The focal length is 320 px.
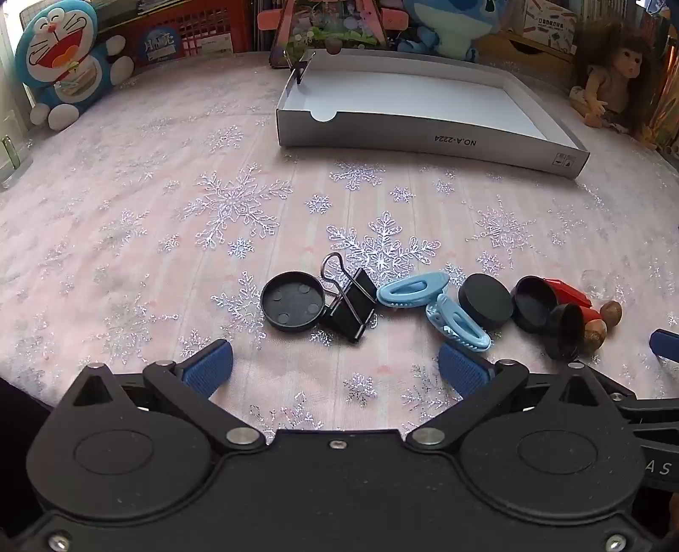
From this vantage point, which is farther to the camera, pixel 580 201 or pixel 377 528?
pixel 580 201

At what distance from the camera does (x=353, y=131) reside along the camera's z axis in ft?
0.783

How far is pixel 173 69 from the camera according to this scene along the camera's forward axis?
0.425 m

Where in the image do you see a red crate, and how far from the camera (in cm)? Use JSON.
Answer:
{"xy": [186, 33], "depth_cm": 41.2}

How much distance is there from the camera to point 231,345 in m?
0.153

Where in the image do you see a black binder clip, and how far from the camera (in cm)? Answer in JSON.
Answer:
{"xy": [349, 304], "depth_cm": 15.3}

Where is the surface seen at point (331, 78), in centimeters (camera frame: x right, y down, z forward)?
(-0.8, -24.4, 35.7)

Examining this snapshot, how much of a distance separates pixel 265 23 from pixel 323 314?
1.544ft

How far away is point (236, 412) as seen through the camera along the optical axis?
0.431 ft

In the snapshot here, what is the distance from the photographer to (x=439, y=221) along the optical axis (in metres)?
0.205

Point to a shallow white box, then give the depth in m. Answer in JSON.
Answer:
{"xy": [424, 140], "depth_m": 0.240}

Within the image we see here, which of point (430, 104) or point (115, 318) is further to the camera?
point (430, 104)

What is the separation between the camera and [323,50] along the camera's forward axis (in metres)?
0.365

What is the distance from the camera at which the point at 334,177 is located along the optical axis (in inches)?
9.08

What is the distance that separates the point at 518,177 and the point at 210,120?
12.20 inches

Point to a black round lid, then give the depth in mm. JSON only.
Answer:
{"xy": [292, 301], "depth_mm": 163}

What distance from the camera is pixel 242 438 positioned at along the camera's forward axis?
0.061 metres

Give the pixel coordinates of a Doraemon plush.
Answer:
[63, 63]

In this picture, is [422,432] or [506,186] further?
[506,186]

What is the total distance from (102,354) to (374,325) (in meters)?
0.160

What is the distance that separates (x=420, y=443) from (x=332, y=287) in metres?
0.122

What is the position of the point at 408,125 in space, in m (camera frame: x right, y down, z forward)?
(0.056, -0.114, 0.230)
